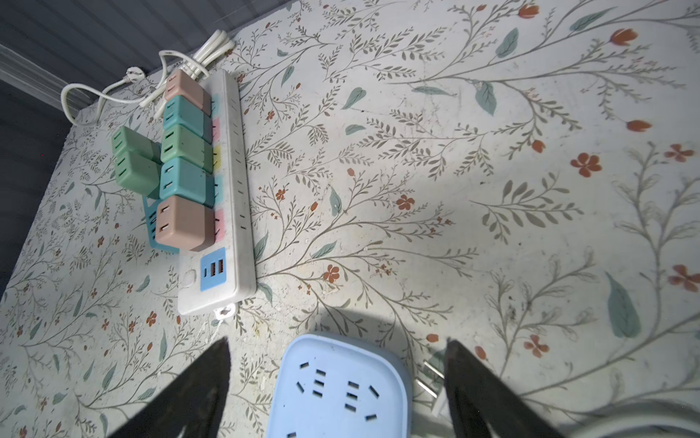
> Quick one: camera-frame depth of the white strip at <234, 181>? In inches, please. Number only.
11
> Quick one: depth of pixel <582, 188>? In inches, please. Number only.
7
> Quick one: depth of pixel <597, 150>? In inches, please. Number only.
7
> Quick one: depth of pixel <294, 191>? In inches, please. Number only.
11
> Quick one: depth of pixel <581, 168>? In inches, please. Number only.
7
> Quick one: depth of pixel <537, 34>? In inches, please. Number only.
9
